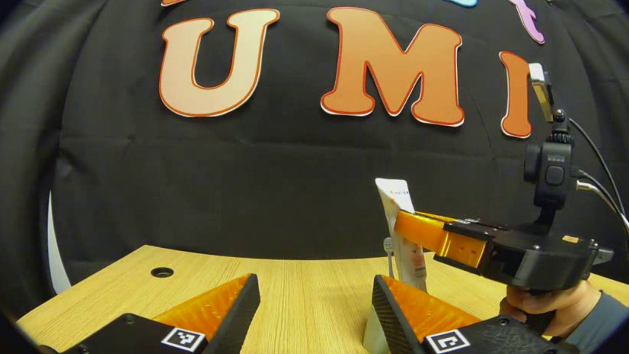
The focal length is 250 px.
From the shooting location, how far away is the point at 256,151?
53.1 cm

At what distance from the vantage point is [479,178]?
585 millimetres

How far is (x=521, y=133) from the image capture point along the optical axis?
21.47 inches

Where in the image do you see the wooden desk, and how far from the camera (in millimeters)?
(303,304), 401 millimeters

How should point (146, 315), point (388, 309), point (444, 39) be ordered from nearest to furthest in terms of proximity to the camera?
point (388, 309) → point (146, 315) → point (444, 39)

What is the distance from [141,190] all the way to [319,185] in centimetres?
47.6

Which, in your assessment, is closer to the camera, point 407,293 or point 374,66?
point 407,293

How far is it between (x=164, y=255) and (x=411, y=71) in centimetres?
82.0

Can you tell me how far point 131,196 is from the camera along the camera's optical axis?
0.53 m

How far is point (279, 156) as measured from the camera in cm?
53.6

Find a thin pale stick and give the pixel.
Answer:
(389, 255)

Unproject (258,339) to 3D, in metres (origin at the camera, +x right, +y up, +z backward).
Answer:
(-0.085, -0.281, -0.286)

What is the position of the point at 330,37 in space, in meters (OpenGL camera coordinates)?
(0.038, 0.369, -0.481)

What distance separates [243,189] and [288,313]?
32.4 centimetres

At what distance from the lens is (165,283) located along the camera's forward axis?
39.6 cm

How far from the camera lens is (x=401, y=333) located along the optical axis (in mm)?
80

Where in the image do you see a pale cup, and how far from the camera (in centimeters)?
(375, 338), 25.6 centimeters

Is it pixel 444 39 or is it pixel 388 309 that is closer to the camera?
pixel 388 309

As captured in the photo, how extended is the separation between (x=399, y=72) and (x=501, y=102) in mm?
361

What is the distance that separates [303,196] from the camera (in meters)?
0.56
